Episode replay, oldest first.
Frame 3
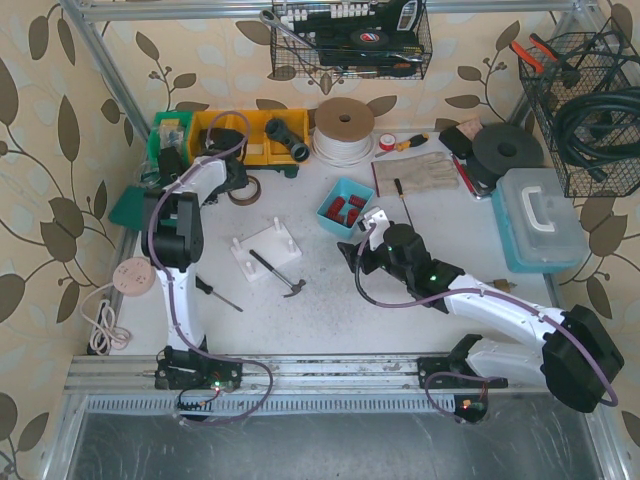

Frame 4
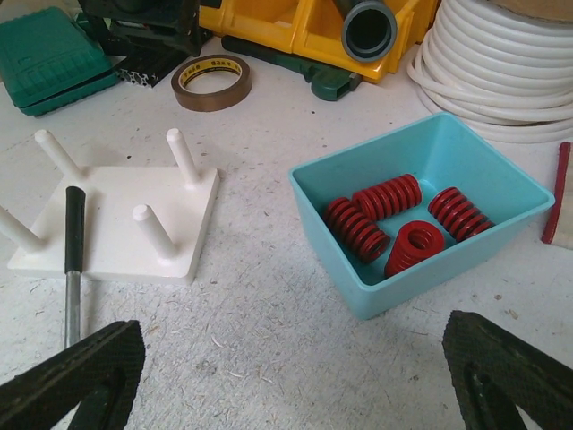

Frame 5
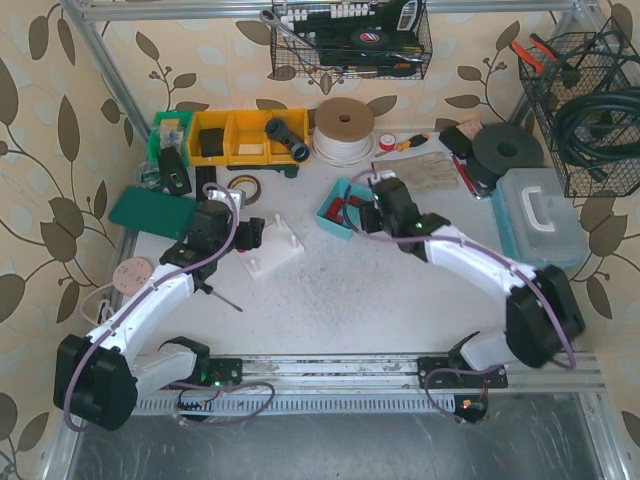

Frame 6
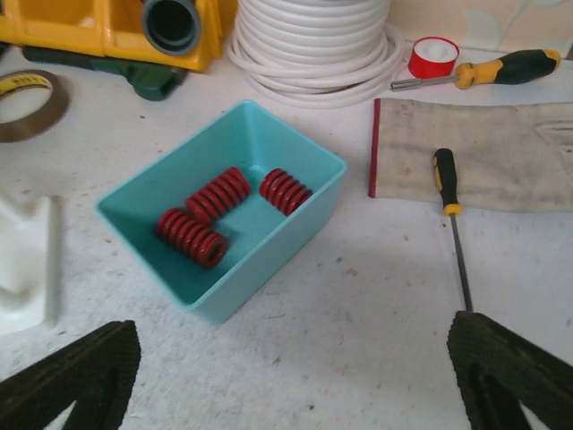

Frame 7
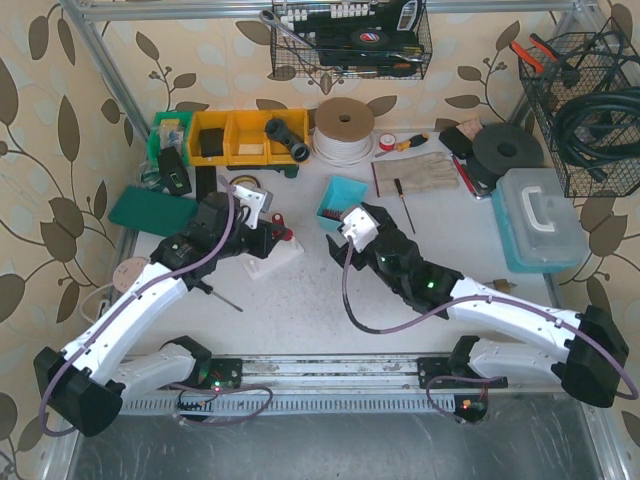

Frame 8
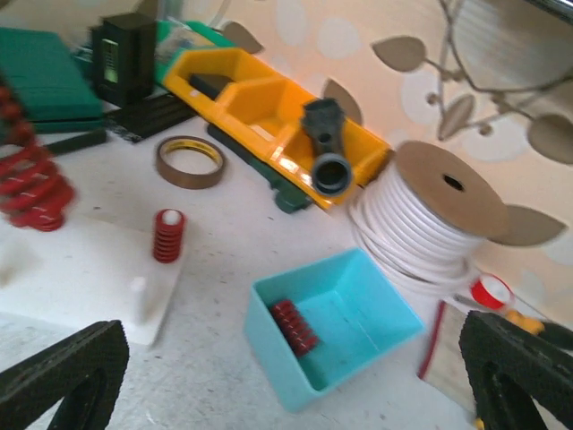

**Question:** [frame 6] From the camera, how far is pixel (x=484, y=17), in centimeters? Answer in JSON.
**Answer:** {"answer_cm": 42.4}

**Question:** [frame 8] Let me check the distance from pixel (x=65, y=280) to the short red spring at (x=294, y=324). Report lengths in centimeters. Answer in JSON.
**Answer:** {"answer_cm": 21.7}

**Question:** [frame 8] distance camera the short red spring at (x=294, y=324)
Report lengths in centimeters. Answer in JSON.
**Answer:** {"answer_cm": 33.4}

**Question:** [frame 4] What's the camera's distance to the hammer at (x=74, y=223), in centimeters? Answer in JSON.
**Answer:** {"answer_cm": 28.8}

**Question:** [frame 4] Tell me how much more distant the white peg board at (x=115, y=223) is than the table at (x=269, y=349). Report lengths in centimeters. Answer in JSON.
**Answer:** {"answer_cm": 6.6}

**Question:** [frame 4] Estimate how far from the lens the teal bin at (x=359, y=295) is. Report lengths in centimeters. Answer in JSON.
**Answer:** {"answer_cm": 20.5}

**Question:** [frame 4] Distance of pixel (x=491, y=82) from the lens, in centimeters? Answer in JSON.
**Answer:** {"answer_cm": 33.1}

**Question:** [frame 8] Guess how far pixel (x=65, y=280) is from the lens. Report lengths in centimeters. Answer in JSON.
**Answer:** {"answer_cm": 31.9}

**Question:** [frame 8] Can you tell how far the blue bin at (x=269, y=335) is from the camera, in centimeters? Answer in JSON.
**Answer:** {"answer_cm": 29.2}

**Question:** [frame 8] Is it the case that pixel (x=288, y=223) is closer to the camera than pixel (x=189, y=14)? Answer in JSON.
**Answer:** {"answer": true}

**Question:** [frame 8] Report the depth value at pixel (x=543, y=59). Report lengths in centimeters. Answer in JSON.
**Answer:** {"answer_cm": 43.0}

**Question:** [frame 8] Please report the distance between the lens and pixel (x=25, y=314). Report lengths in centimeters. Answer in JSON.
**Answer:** {"answer_cm": 28.6}

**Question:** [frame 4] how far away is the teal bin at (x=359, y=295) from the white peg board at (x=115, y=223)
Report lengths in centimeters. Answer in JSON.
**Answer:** {"answer_cm": 22.6}

